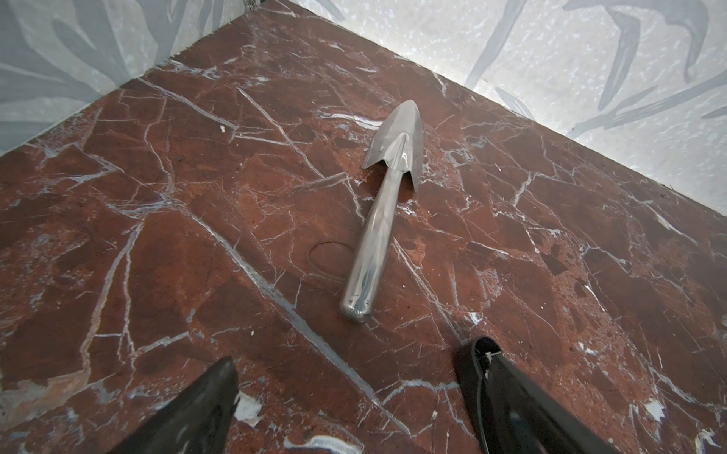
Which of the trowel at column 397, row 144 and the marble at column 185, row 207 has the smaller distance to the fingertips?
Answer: the marble
